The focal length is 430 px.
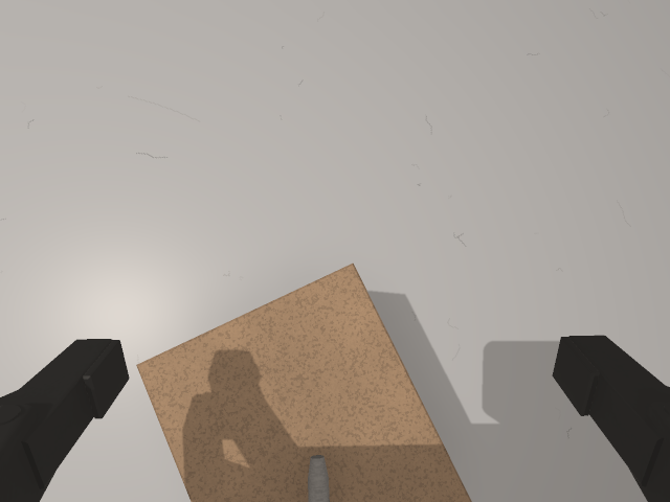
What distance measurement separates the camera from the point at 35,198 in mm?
248

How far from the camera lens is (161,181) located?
0.257 m

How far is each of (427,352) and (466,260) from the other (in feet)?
0.200

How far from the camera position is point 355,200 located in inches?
10.43

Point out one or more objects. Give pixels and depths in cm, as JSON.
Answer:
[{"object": "box", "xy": [299, 405], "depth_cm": 15.9}]

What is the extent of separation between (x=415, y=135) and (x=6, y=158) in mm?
246

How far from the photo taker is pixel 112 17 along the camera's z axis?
275 millimetres

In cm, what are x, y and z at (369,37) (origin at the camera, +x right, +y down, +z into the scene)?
(2.3, -14.4, 28.9)

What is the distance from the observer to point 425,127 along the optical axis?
0.279 meters

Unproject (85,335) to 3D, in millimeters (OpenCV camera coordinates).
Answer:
(-137, 46, 235)

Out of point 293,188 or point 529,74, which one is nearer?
point 293,188

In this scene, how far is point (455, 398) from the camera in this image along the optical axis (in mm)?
246

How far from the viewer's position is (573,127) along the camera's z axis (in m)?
0.289

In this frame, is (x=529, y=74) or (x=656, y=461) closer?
(x=656, y=461)

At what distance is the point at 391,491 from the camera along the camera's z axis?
0.156m

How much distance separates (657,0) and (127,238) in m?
0.406

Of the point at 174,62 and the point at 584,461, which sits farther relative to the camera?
the point at 174,62

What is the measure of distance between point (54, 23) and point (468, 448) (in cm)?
35.9
